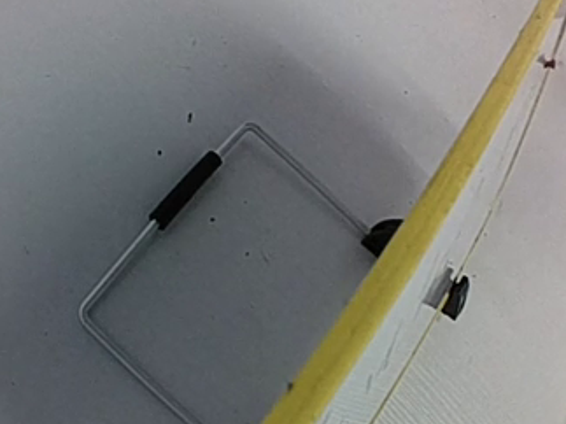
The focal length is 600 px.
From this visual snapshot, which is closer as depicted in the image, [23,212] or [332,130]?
[23,212]

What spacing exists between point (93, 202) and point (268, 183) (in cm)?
10.2

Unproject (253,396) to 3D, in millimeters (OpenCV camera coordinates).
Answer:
(-14, 92, 288)

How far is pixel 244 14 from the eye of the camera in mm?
392

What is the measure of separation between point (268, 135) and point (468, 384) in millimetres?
197

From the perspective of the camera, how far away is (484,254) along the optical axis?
40.2cm

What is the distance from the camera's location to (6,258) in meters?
0.260

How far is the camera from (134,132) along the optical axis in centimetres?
31.9

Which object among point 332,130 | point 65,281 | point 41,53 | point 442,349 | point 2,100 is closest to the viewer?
point 65,281

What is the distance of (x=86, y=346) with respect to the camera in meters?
0.261

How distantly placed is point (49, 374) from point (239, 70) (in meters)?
0.216

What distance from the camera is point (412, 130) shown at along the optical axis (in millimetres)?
416

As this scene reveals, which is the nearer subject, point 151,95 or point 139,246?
point 139,246

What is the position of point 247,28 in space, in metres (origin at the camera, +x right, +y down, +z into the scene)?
(-0.021, -0.123, 0.388)

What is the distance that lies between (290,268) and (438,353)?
109mm

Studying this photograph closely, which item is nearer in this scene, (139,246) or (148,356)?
(148,356)

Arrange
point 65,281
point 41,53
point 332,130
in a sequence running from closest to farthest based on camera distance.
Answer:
1. point 65,281
2. point 41,53
3. point 332,130

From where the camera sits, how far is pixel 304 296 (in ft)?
1.062

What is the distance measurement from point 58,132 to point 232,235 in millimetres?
108

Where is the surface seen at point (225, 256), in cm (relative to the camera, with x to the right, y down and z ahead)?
(-3.0, 2.3, 31.2)

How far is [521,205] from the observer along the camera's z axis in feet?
1.449

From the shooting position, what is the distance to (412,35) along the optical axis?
465mm
